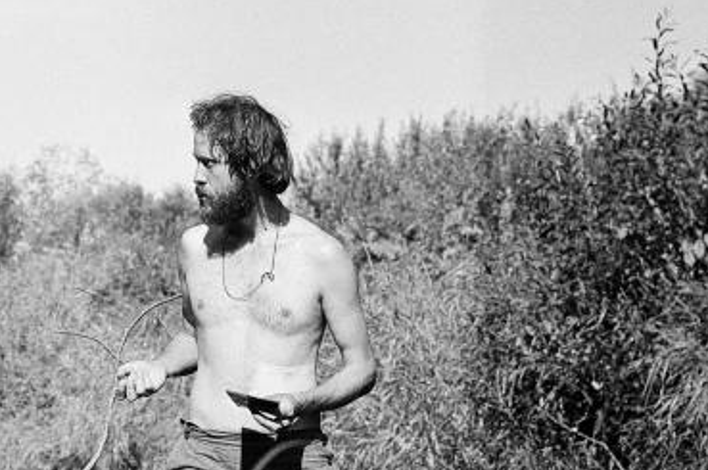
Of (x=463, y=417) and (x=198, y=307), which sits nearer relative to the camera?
(x=198, y=307)

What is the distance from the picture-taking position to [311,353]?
475cm

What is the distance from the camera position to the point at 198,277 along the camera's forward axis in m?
4.81

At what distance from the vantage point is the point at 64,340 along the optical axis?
18.8 metres

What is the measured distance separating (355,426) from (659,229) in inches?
123

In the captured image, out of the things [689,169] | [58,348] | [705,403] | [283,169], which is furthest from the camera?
[58,348]

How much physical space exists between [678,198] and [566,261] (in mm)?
877

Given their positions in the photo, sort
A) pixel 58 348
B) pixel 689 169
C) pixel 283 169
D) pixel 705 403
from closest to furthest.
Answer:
pixel 283 169
pixel 705 403
pixel 689 169
pixel 58 348

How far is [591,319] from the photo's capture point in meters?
11.1

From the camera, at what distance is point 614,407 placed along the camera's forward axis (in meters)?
11.0

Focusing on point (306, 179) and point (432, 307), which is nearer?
point (432, 307)

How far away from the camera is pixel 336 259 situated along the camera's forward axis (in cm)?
472

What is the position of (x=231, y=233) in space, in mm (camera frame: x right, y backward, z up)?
(-360, -4793, 6)

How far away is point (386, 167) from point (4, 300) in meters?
7.31

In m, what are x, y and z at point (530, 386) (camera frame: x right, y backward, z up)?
(1.21, -11.36, -1.04)

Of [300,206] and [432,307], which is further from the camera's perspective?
[300,206]

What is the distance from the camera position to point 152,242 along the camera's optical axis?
20.4m

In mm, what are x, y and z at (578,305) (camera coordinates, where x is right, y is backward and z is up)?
(1519, -11203, -481)

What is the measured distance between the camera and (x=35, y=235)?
105ft

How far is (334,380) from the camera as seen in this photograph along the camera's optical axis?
444 cm

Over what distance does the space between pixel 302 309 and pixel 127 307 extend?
14169 mm

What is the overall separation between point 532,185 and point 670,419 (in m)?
2.62

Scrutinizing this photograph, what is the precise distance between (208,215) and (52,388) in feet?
45.3
